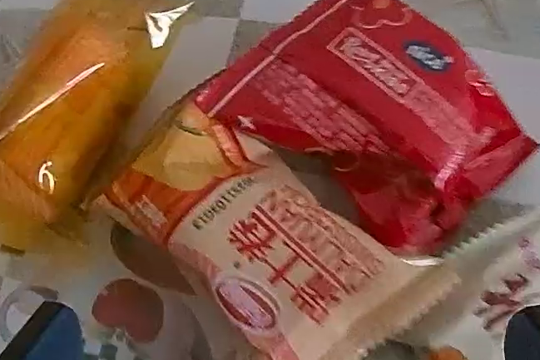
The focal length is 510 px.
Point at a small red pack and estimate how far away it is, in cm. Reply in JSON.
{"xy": [360, 82], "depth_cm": 14.1}
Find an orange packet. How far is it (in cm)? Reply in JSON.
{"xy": [314, 292], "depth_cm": 12.3}
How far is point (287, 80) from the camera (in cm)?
14.8
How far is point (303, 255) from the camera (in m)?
0.126
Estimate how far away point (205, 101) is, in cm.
15.3
